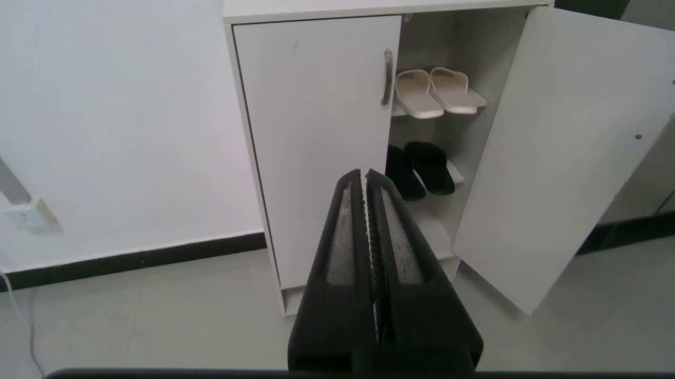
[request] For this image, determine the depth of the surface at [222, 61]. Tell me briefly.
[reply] Looks like 69.2 centimeters.
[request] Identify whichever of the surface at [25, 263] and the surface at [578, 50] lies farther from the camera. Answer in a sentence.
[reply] The surface at [25, 263], it's more distant.
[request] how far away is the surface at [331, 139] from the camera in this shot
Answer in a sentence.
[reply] It's about 56.1 centimeters away.
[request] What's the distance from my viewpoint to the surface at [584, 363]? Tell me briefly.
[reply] Depth: 80.5 centimeters.
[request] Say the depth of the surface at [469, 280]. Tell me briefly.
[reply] Approximately 97.2 centimeters.
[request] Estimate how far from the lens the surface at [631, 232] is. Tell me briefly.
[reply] Roughly 107.2 centimeters from the viewpoint.
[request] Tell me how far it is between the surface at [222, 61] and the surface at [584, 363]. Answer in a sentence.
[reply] It comes to 106.1 centimeters.
